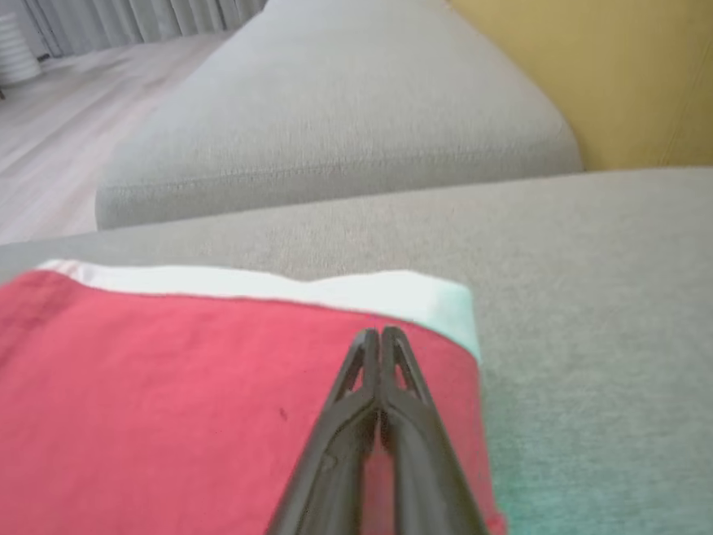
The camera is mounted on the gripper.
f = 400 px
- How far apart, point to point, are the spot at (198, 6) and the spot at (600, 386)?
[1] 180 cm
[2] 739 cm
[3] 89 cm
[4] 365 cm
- 4
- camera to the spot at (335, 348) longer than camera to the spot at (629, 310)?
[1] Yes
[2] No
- 2
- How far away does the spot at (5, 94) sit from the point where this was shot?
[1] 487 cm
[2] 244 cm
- 2
